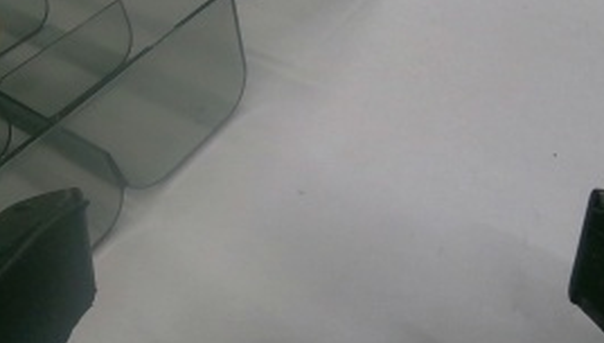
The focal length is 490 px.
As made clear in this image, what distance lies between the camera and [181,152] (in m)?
0.164

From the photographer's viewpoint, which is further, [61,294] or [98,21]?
[98,21]

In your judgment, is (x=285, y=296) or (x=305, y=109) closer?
(x=285, y=296)

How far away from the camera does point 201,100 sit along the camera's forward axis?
16.0 cm

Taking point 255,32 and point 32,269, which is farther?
point 255,32

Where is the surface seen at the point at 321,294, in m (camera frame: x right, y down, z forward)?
(0.005, 0.033, 0.130)

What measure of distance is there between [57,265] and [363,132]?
0.118 meters

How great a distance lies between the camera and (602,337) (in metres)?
0.118

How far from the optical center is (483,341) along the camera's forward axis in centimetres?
11.9

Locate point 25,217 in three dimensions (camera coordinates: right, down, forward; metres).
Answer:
(-0.039, 0.007, 0.068)

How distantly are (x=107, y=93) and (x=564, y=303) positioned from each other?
0.421 feet

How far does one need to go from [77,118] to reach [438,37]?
0.464 ft

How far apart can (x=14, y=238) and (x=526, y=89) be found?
0.167m

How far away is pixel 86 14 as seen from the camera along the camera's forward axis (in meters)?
0.214

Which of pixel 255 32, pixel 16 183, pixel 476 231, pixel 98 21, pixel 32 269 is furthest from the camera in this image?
pixel 255 32

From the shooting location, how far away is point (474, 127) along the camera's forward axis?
16.5 cm

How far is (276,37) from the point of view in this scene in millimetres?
208

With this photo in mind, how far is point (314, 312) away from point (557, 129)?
0.332 feet

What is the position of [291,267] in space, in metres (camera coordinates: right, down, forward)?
(-0.003, 0.027, 0.136)

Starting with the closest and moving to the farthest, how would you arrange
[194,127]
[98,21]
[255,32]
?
[194,127] → [98,21] → [255,32]

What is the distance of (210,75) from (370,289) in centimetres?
8.3

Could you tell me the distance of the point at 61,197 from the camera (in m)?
0.075

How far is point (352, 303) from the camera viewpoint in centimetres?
12.8
